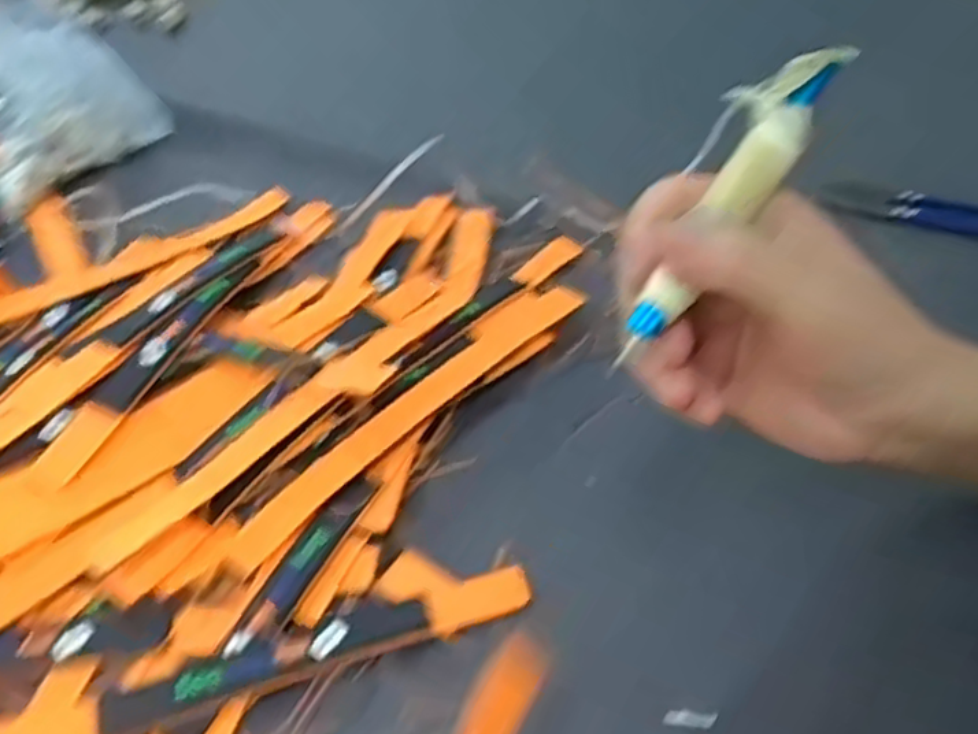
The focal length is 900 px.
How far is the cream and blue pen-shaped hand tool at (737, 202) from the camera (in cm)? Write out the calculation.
Edges: (796, 56), (618, 365)
Physical size across the view ≈ 12.1 cm
Size in the image = √((796 − 618)² + (365 − 56)²) = 357 px
Distance from the camera = focal length × physical size / size in the image = 900 × 12.1 / 357 = 30.5 cm
